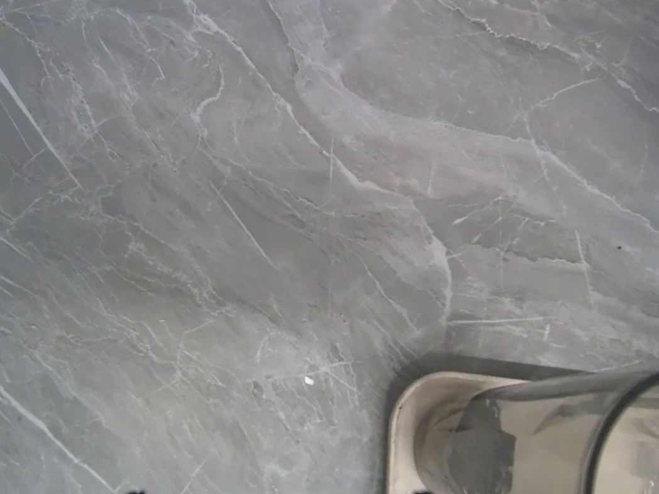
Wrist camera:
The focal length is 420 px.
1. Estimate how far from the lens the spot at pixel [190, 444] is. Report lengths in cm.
22.3
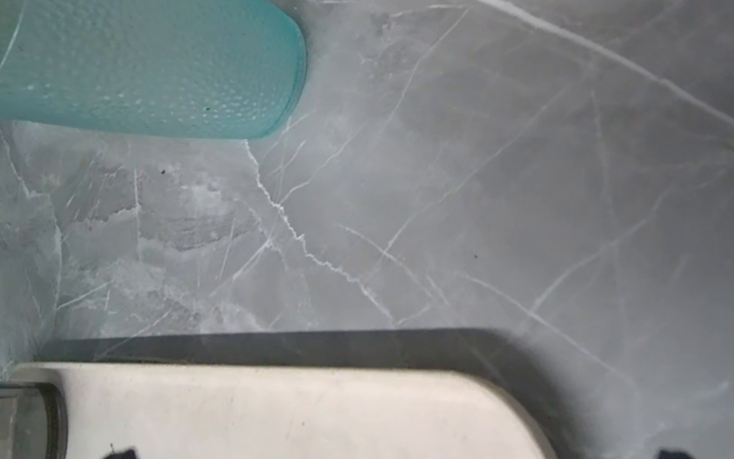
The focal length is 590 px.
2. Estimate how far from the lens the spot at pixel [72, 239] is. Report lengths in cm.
38.9
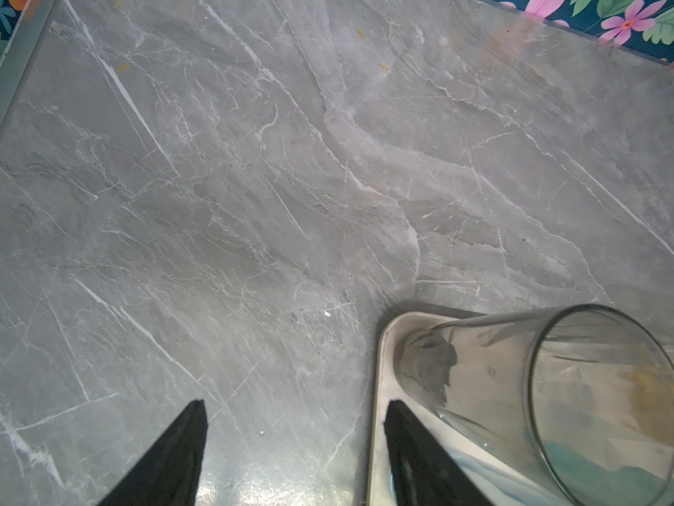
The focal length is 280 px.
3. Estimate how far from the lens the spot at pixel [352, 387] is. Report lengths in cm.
24.9
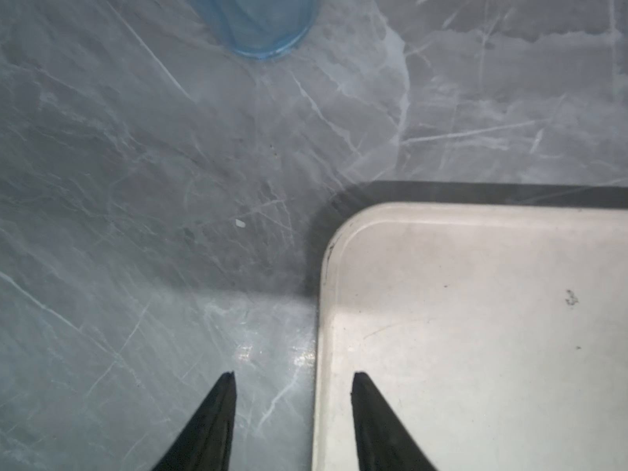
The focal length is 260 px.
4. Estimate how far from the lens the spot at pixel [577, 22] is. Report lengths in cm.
13.5
